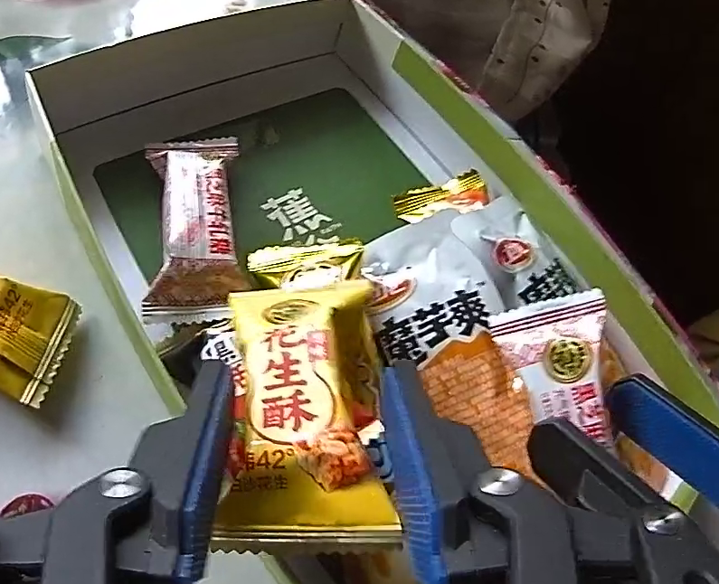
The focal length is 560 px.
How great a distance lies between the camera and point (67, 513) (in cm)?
6.9

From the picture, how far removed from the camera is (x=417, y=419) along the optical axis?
10.0cm

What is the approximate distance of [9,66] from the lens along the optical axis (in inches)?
7.91

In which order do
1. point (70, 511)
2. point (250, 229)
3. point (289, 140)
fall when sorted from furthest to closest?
point (289, 140), point (250, 229), point (70, 511)

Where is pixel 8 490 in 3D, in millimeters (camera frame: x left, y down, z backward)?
(97, 60, -128)

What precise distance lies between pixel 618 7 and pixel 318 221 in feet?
2.15

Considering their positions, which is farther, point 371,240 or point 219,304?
point 371,240

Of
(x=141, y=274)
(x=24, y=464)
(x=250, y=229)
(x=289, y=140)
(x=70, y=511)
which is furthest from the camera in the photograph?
(x=289, y=140)

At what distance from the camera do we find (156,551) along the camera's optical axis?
0.07 meters

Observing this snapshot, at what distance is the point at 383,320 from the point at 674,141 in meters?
0.81

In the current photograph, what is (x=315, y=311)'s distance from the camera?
5.36 inches

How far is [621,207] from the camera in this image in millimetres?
870

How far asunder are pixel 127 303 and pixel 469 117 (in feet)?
0.48

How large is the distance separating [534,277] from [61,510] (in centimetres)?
14.7

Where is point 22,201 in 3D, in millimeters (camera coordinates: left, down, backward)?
(122, -31, -173)

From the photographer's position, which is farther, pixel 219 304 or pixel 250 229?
pixel 250 229

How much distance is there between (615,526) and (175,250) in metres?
0.13

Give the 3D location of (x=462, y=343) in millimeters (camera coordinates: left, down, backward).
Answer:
(-32, 16, -171)

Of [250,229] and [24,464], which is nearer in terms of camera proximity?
[24,464]

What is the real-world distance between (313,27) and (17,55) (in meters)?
0.14

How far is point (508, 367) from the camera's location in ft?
0.55

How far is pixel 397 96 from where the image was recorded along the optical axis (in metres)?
0.23

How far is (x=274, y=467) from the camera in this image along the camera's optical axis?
4.29 inches
